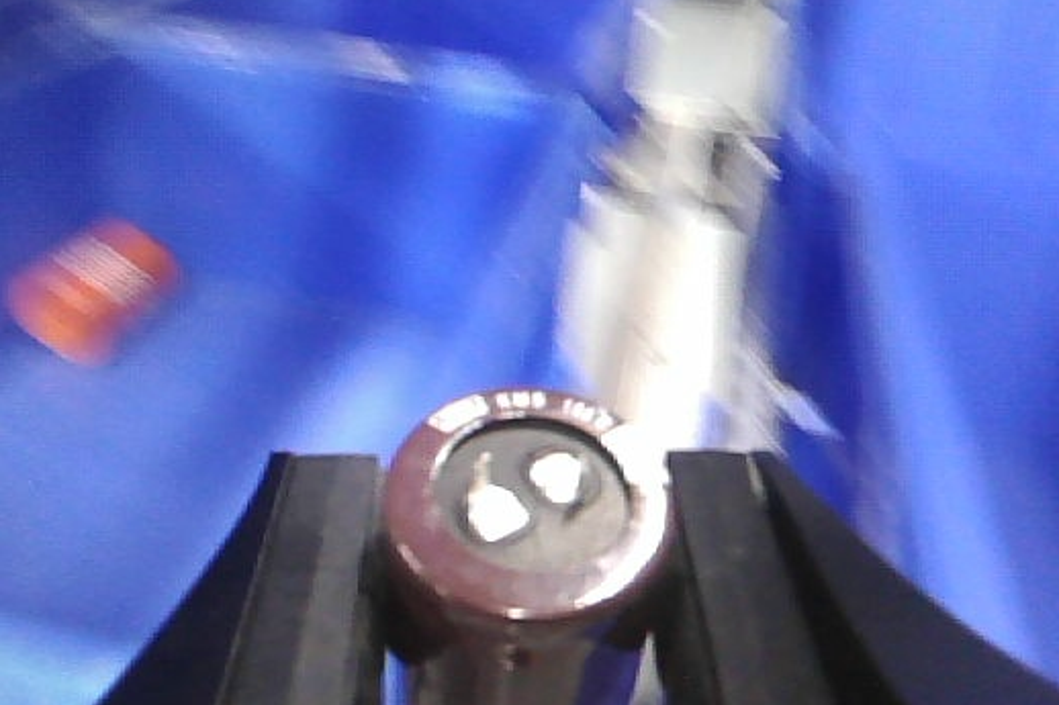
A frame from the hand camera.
[request] Teleop here, how wide is the small orange-red label so I can set the jaws in centimeters? Round it. Just the number.
[reply] 6
[request] distance from the blue bin to the small orange-red label in centimeters? Round it. Just the number.
[reply] 9
[request] How far is the blue bin from me, looking through this camera in centimeters? Round it. Just the number.
[reply] 56
[request] Can you tell me which is farther away, the small orange-red label or the cylindrical capacitor?
[reply] small orange-red label
